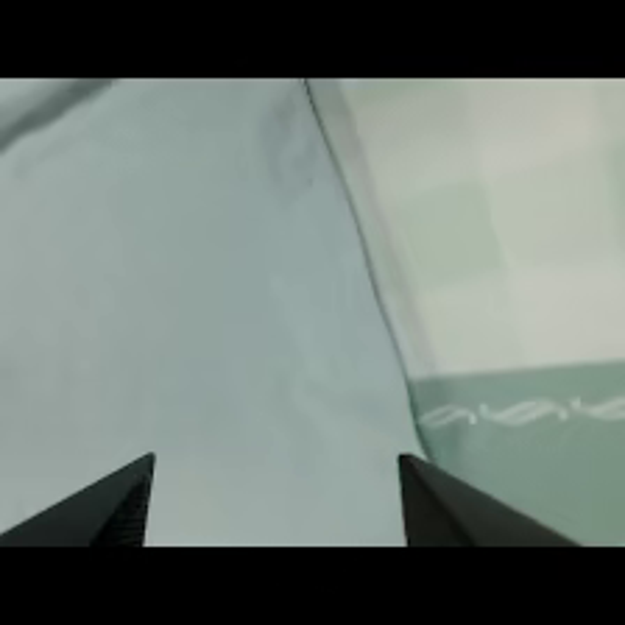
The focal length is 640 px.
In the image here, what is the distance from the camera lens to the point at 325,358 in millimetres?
304

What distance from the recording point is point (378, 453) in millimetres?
302

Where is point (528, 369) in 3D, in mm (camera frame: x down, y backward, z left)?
(9, -254, -102)

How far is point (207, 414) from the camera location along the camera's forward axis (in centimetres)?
35.8

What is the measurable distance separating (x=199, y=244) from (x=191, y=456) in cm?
12.8

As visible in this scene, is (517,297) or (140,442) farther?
(140,442)

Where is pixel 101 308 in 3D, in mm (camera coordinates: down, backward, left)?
(-23, -381, 101)

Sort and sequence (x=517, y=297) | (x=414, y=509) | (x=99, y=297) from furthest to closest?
(x=99, y=297)
(x=517, y=297)
(x=414, y=509)

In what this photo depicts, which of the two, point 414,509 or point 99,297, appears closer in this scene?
point 414,509

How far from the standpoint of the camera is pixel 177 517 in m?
0.402

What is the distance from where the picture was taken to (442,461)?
28.5cm

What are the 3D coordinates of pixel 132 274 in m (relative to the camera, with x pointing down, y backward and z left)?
(-0.041, -0.358, 0.078)

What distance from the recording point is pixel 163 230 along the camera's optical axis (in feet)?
1.102

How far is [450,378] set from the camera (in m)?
0.272

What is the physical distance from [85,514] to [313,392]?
179mm

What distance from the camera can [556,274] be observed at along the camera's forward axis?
23.9cm

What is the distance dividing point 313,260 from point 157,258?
0.315 ft

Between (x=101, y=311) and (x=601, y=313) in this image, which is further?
(x=101, y=311)

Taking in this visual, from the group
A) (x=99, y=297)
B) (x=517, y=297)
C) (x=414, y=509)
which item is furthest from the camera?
(x=99, y=297)

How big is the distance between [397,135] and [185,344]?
0.528ft

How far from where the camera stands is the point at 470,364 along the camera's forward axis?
0.267 metres

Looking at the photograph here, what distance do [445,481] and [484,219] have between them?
0.119m

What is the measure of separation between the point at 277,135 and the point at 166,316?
122mm
